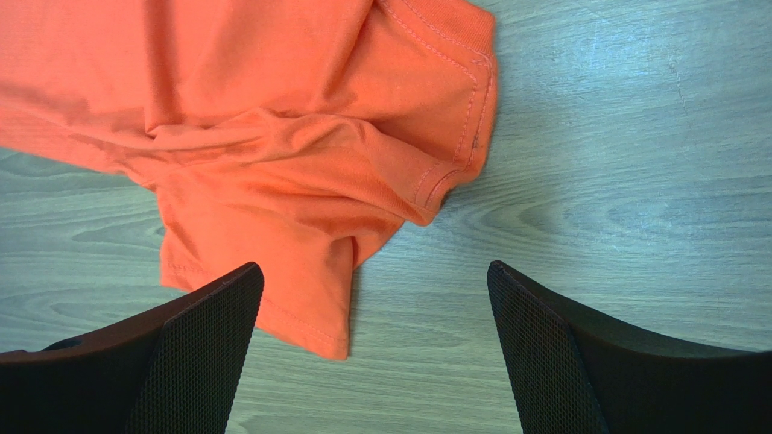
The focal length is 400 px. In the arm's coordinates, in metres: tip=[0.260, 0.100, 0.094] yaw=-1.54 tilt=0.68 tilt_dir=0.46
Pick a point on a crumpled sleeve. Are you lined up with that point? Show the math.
Crumpled sleeve: pixel (434, 136)
Going straight down, the gripper lands at: (422, 223)
Gap right in the image ≈ 0.005 m
Gap up in the image ≈ 0.047 m
Image right, in the arm's axes = (cos(yaw), sin(yaw)) = (cos(-1.54), sin(-1.54)) = (0.031, -1.000)
Image up, in the arm's axes = (-sin(yaw), cos(yaw)) = (1.000, 0.031)
Move = gap right * image right + gap up * image up = 0.005 * (0.031, -1.000) + 0.047 * (1.000, 0.031) = (0.047, -0.004) m
Goal = tip + move = (0.260, 0.100) + (0.047, -0.004) = (0.307, 0.096) m
Length of the move = sqrt(0.047^2 + (-0.004)^2) = 0.047 m
Lined up (within 0.02 m)? 0.047 >= 0.02, so no
